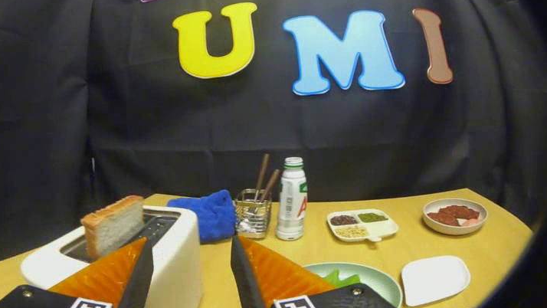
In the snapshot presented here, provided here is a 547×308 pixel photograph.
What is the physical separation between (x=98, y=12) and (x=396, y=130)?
53.72 inches

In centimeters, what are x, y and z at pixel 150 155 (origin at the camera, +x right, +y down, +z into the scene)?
(-45.6, 1.2, 85.8)

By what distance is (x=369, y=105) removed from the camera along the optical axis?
29.15 inches

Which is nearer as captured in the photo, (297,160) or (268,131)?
(297,160)

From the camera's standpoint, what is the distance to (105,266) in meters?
0.091

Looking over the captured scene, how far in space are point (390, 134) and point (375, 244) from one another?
1.346 ft

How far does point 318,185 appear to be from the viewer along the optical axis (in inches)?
31.32

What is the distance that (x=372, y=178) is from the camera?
30.65 inches

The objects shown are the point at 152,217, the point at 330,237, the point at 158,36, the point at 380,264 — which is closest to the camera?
the point at 152,217

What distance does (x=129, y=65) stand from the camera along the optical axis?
0.818 m

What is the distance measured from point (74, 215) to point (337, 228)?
3.321 ft

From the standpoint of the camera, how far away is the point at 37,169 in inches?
24.14

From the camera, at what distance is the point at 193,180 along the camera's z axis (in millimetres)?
853

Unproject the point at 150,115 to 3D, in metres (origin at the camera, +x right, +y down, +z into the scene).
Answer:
(-0.453, -0.163, 0.839)

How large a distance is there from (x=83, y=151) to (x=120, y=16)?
731 mm

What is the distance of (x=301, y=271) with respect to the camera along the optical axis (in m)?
0.107

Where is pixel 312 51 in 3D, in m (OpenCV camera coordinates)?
(0.145, -0.365, 0.744)

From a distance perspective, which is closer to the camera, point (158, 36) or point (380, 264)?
point (380, 264)

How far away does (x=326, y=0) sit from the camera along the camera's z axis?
71.0 centimetres

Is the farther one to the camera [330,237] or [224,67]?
[224,67]

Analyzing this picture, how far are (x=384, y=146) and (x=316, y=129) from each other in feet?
0.768

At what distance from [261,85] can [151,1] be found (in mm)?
658

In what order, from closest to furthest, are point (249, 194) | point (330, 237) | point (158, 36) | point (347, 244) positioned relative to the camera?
point (347, 244)
point (330, 237)
point (249, 194)
point (158, 36)
